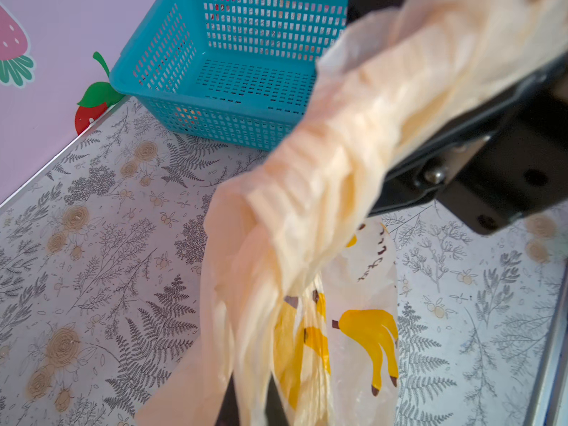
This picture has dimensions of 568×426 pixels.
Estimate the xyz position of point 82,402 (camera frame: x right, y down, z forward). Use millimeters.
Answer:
(-238, 210, 243)

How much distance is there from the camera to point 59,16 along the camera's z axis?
326mm

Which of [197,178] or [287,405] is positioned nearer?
[287,405]

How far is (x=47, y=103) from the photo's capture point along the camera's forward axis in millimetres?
352

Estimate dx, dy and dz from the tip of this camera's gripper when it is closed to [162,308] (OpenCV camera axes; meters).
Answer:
(-0.148, 0.064, 0.201)

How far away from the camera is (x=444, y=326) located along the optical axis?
1.034 feet

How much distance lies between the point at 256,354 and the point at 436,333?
1.065 ft

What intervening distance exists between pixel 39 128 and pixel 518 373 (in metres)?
0.745

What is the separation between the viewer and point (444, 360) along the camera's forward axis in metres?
0.300

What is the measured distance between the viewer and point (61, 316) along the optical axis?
276 mm

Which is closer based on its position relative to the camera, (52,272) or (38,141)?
(52,272)

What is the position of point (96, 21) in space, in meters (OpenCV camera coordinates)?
(-0.311, -0.296, 0.368)

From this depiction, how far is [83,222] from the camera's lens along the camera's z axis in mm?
329

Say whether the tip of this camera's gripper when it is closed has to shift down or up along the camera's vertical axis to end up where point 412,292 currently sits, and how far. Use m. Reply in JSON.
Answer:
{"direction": "down", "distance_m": 0.042}

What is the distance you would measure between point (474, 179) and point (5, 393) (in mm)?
489

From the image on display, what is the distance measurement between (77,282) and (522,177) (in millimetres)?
435

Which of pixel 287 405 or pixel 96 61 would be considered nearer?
pixel 287 405

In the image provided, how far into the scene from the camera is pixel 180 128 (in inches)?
15.23

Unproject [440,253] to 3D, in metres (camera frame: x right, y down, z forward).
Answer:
(0.208, 0.052, 0.351)

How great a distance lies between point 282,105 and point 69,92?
370mm

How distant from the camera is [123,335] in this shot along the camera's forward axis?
0.901ft

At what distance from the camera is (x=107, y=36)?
391 millimetres

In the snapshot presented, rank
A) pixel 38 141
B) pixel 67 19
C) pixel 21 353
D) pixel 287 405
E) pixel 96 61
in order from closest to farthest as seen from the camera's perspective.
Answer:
pixel 287 405 < pixel 21 353 < pixel 67 19 < pixel 38 141 < pixel 96 61

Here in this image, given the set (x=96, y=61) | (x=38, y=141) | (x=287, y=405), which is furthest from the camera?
(x=96, y=61)

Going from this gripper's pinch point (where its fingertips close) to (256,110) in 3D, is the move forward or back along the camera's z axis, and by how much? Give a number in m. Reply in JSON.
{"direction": "forward", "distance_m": 0.203}

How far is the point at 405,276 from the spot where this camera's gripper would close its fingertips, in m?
0.298

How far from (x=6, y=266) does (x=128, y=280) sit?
192mm
